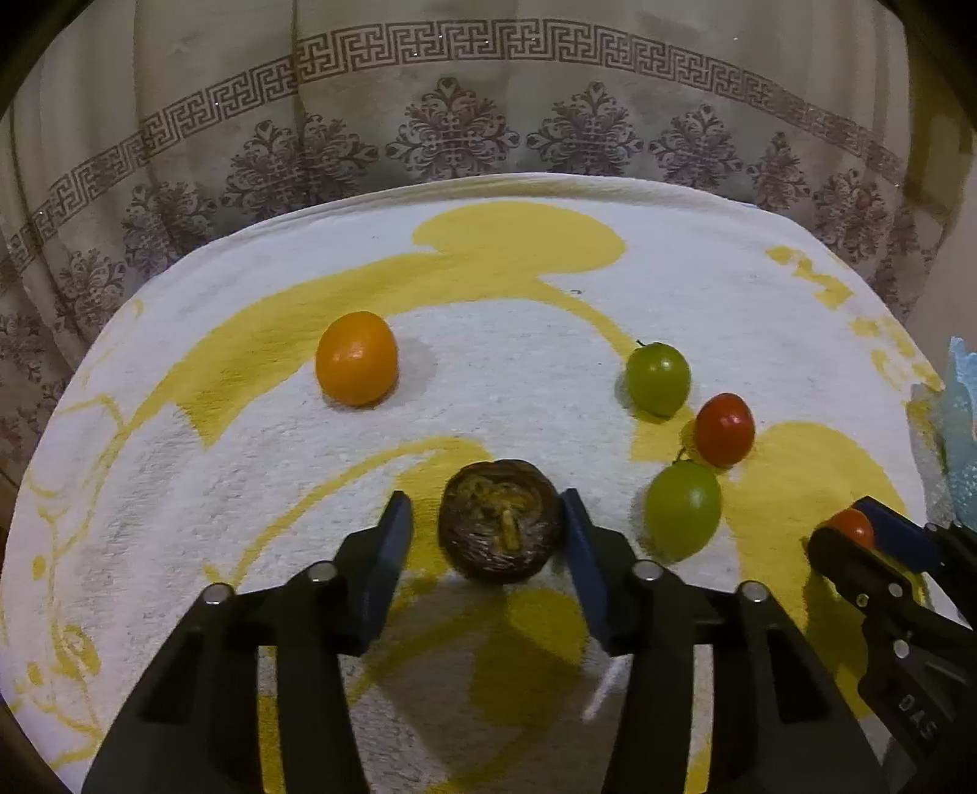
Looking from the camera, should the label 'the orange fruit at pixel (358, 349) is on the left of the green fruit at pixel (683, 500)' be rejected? no
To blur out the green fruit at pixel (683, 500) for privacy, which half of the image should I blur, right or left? right
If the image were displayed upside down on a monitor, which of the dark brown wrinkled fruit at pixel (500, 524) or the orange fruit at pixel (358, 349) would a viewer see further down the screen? the orange fruit
